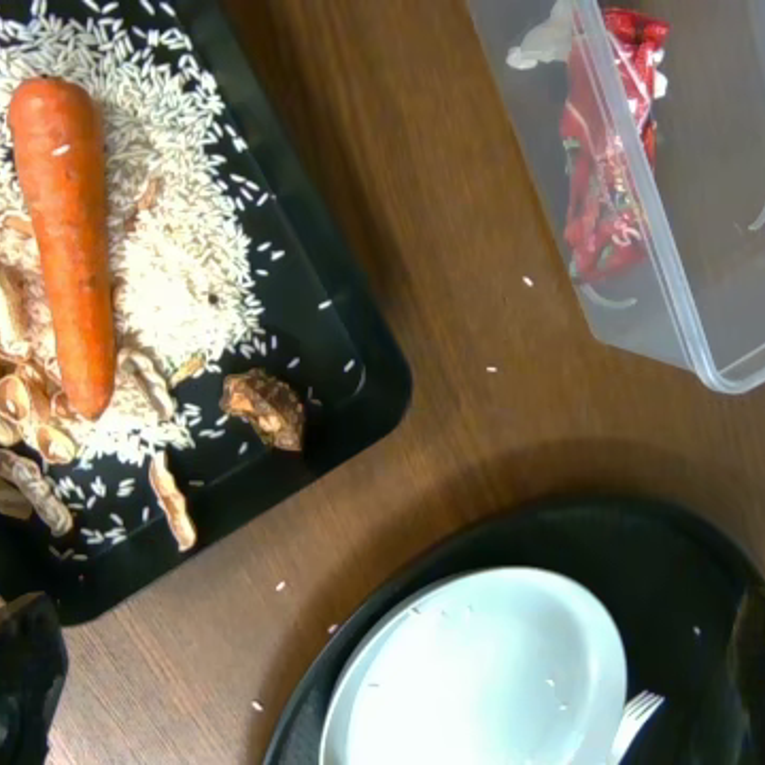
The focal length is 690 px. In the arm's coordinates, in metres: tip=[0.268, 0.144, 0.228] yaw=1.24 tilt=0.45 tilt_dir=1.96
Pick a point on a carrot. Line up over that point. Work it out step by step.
Carrot: pixel (54, 113)
Going straight down, the gripper lands at: (223, 376)
Offset right in the image ~ -0.060 m
Offset up in the image ~ 0.103 m
Image right, in the arm's axes = (cos(yaw), sin(yaw)) = (cos(1.24), sin(1.24)) = (0.325, 0.946)
Image up, in the arm's axes = (-sin(yaw), cos(yaw)) = (-0.946, 0.325)
Move = offset right * image right + offset up * image up = -0.060 * (0.325, 0.946) + 0.103 * (-0.946, 0.325) = (-0.117, -0.023) m
Target = tip + move = (0.268, 0.144) + (-0.117, -0.023) = (0.151, 0.121) m
Distance to move = sqrt((-0.117)**2 + (-0.023)**2) = 0.119 m
Lined up before moving (within 0.02 m)? 0.119 >= 0.02, so no
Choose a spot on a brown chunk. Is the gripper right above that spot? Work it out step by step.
Brown chunk: pixel (262, 400)
Going straight down, the gripper lands at: (223, 376)
Offset right in the image ~ 0.016 m
Offset up in the image ~ -0.009 m
Image right, in the arm's axes = (cos(yaw), sin(yaw)) = (cos(1.24), sin(1.24)) = (0.325, 0.946)
Image up, in the arm's axes = (-sin(yaw), cos(yaw)) = (-0.946, 0.325)
Move = offset right * image right + offset up * image up = 0.016 * (0.325, 0.946) + (-0.009) * (-0.946, 0.325) = (0.014, 0.012) m
Target = tip + move = (0.268, 0.144) + (0.014, 0.012) = (0.282, 0.156) m
Distance to move = sqrt(0.014**2 + 0.012**2) = 0.018 m
Lined up (within 0.02 m)? 0.018 < 0.02, so yes
